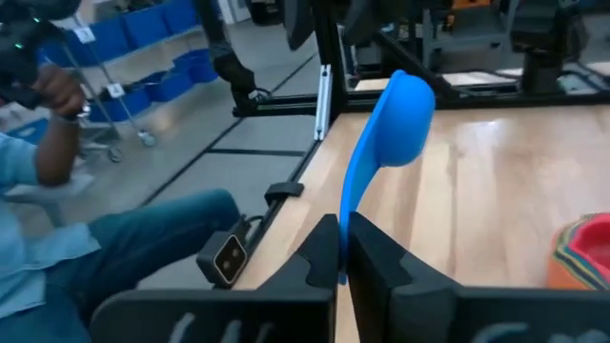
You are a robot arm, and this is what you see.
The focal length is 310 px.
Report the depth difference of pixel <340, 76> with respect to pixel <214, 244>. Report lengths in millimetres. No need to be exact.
276
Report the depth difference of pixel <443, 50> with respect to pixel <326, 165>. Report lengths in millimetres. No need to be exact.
2185
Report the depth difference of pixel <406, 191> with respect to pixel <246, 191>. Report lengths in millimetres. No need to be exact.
-1579
